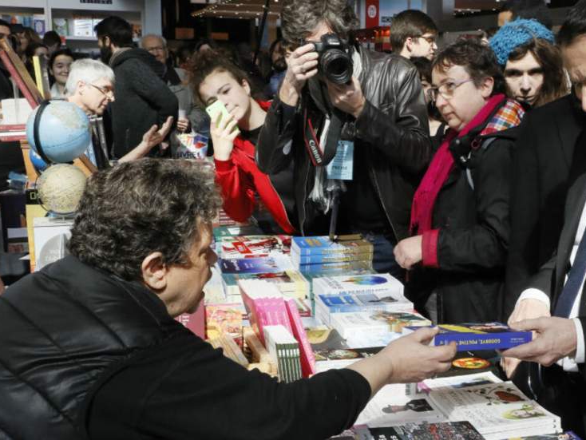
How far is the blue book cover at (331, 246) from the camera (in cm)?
287.7
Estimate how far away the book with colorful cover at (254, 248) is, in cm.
314.3
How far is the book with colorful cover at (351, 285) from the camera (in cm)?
251.6
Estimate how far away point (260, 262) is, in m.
2.908
